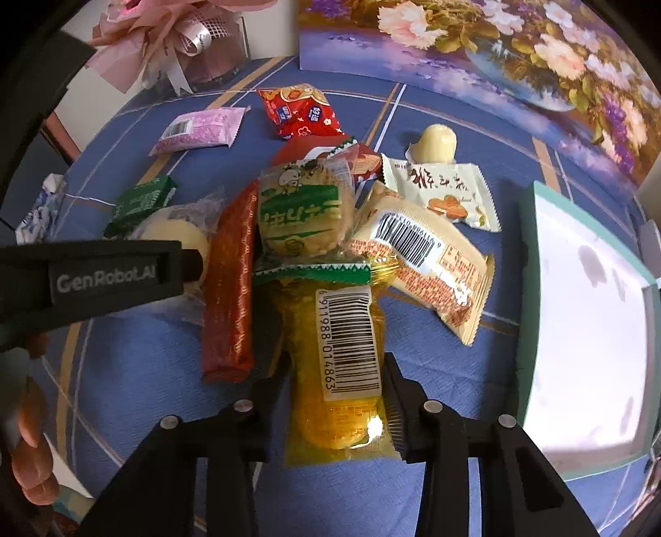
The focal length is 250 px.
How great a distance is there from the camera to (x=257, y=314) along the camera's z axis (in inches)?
5.88

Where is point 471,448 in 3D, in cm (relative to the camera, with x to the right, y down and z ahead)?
(4.4, 5.0, 6.1)

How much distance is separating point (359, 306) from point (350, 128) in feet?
0.632

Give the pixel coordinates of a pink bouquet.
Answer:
(173,37)

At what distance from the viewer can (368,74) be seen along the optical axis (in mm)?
250

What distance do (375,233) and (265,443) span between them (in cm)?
10.3

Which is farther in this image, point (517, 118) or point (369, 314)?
point (517, 118)

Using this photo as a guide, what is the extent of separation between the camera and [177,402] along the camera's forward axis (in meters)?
0.131

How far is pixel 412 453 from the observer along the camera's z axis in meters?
0.061

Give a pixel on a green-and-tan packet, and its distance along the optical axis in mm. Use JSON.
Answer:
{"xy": [303, 215], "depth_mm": 112}

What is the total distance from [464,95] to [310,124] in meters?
0.225

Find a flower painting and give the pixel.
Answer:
(496, 50)

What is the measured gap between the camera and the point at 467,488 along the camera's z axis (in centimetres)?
4.1

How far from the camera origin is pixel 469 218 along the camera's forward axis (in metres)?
0.156

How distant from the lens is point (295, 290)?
0.114 m

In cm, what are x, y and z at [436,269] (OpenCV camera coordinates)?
(5.2, -1.0, 12.1)

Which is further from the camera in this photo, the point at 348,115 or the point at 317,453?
the point at 348,115

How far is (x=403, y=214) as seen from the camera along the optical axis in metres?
0.122

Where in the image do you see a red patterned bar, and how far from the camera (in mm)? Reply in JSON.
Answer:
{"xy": [231, 284], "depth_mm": 121}

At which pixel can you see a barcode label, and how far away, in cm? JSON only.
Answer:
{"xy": [343, 372], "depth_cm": 9.6}

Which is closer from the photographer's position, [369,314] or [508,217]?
[369,314]

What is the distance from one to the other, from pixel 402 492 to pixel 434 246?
0.464ft
